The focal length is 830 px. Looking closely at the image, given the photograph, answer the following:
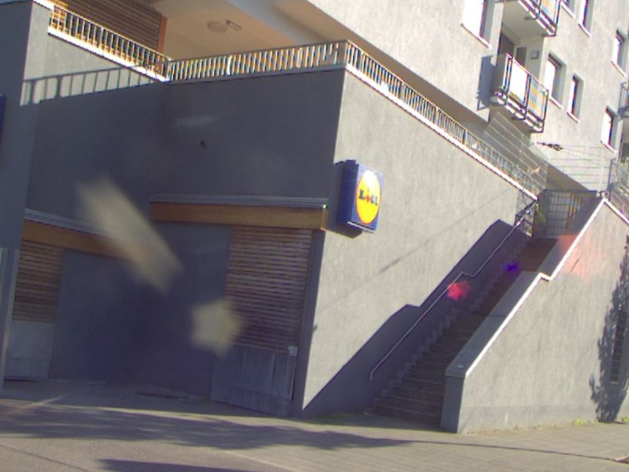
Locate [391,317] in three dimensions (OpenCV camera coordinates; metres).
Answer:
(1.44, 1.47, 15.46)

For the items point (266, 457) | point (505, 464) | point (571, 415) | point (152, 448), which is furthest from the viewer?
point (571, 415)

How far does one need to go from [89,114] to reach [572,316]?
11.8 m

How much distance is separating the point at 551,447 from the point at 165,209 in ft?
26.7

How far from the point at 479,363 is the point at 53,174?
7.98 m

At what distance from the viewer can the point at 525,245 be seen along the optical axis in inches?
852

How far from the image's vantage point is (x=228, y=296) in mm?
14285

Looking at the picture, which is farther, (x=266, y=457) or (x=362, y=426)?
(x=362, y=426)

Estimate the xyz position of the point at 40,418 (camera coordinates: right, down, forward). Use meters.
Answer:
(-3.40, 2.18, 10.11)

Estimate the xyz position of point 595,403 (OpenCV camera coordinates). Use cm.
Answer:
(770, 440, 2238)

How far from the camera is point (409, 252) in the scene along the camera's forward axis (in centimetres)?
1596

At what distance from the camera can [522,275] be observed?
17136 mm

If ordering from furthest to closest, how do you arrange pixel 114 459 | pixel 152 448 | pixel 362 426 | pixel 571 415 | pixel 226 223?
1. pixel 571 415
2. pixel 226 223
3. pixel 362 426
4. pixel 152 448
5. pixel 114 459

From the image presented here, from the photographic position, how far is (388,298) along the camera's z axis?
15.3 metres

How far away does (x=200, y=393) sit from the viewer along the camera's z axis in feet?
47.6

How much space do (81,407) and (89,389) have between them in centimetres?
250

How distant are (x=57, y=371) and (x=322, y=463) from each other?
6342 mm

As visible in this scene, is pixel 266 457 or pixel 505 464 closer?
pixel 266 457

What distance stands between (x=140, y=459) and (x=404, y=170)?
337 inches

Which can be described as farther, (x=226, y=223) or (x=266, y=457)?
(x=226, y=223)

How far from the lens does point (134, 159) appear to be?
50.3ft

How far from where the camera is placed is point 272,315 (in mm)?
13590

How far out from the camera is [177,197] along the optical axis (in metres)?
15.5
